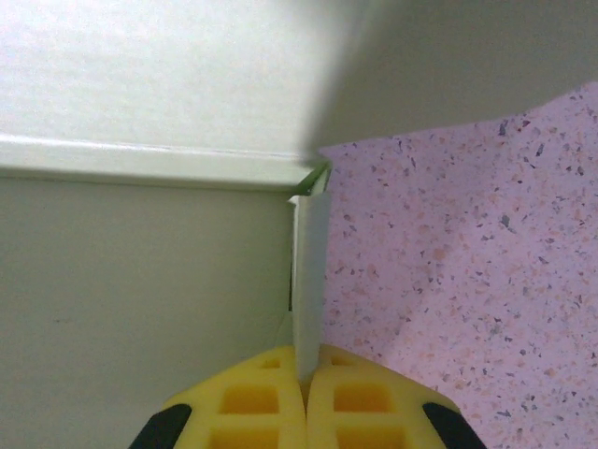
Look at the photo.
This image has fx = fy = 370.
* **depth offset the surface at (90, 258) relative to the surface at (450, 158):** -2.0 centimetres
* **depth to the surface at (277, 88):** 11.2 centimetres
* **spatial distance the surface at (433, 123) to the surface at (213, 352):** 10.1 centimetres
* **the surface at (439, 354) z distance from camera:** 12.4 centimetres
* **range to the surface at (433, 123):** 12.1 centimetres
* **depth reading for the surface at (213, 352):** 10.9 centimetres
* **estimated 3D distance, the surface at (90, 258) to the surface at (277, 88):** 7.4 centimetres
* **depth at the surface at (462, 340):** 12.6 centimetres
